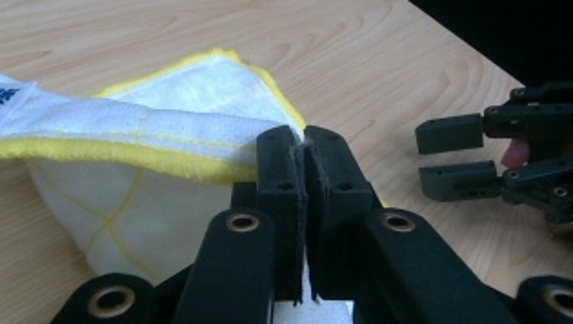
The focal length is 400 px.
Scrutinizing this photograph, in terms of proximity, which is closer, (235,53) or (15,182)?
(15,182)

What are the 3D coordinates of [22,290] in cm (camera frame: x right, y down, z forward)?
(-10.6, 5.1, 15.2)

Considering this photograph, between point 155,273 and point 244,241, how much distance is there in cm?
10.6

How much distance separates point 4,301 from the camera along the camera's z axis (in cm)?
14.8

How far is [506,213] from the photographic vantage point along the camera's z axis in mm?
290

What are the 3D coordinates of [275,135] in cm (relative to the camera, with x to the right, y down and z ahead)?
(-0.3, -0.7, 11.0)

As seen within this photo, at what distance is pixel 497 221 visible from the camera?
0.921 ft

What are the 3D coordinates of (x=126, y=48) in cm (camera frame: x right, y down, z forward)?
(-10.8, -7.6, 25.6)

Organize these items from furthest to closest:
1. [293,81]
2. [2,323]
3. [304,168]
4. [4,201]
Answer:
[293,81], [4,201], [2,323], [304,168]

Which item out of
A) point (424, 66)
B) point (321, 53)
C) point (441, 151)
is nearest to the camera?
point (441, 151)

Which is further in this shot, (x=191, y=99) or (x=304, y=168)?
(x=191, y=99)

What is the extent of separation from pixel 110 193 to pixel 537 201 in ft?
0.693

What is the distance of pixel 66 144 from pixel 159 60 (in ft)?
0.519

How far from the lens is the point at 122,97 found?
0.736 ft

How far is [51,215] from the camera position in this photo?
17.4 cm

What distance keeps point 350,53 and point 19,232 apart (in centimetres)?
28.2

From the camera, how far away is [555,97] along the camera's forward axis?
253mm

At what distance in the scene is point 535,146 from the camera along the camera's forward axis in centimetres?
26.0

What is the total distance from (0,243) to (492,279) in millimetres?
261

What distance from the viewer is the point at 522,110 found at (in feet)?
0.825

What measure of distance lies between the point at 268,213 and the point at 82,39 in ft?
0.753

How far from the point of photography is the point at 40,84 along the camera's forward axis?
0.700ft

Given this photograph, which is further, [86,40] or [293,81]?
[293,81]
